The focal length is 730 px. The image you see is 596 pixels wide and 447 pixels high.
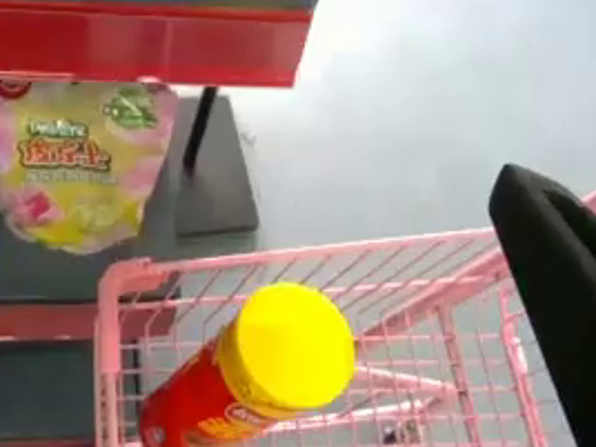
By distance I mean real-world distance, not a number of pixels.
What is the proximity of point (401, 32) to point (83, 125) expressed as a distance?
126.3 centimetres

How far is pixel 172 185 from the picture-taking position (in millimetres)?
741

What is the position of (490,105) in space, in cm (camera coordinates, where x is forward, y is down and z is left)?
(169.1, -25.5, -40.2)

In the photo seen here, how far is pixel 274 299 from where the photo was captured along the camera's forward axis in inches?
15.34

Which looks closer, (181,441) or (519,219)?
(519,219)

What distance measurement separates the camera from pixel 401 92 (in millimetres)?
1631

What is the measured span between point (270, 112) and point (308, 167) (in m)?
0.141

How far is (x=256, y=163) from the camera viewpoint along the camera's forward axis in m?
1.444

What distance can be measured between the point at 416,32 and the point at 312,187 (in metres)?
0.499

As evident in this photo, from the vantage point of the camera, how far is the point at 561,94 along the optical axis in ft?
5.812

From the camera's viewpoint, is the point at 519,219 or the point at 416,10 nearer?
the point at 519,219

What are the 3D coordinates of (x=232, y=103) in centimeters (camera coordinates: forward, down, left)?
(148.3, -24.2, 13.9)

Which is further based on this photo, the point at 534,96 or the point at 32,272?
the point at 534,96

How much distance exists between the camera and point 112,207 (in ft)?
2.033

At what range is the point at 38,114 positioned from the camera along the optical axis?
54.8cm

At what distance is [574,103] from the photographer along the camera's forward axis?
1770mm

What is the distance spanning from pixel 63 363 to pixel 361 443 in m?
0.486
